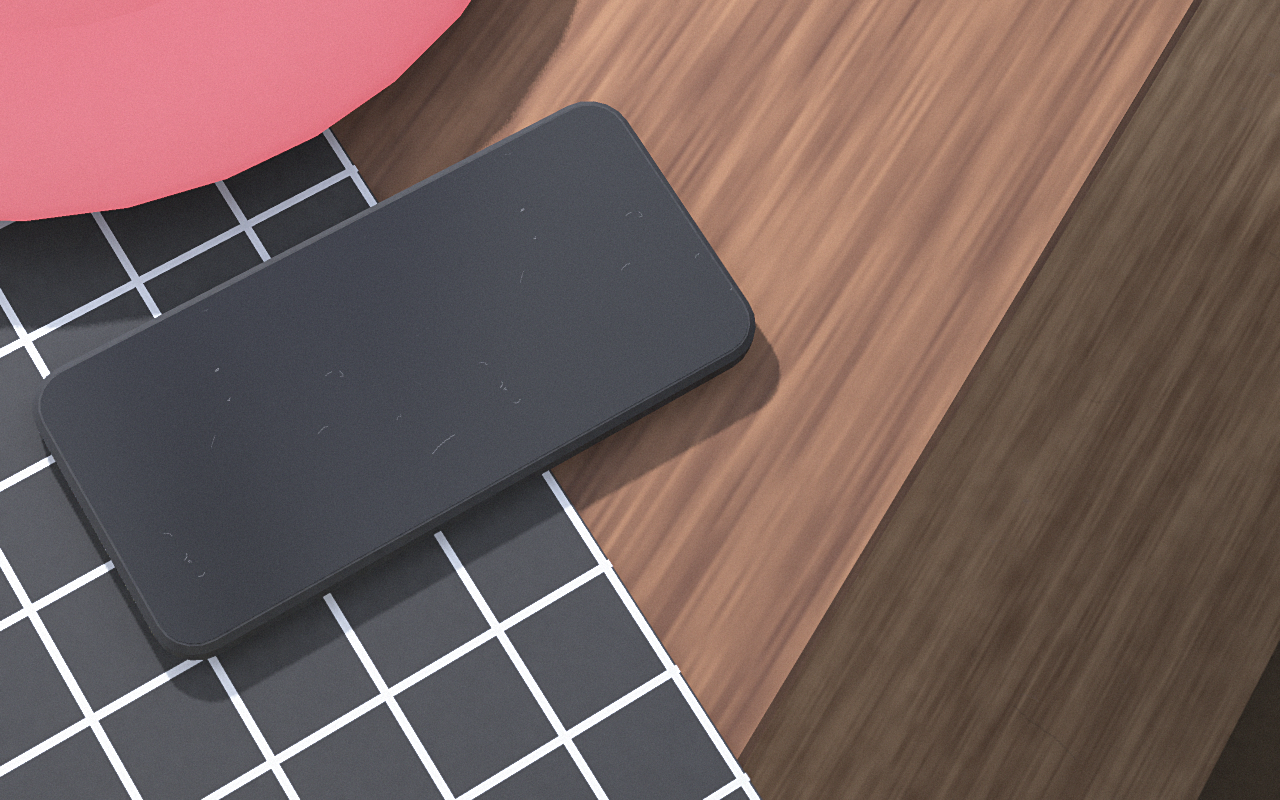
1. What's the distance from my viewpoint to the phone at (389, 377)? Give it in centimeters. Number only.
49.3
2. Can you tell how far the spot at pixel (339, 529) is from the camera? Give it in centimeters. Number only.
48.0
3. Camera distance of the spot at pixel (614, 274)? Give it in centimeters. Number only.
50.6
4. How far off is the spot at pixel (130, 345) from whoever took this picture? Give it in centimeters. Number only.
49.0
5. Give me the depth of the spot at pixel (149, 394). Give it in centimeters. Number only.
48.6
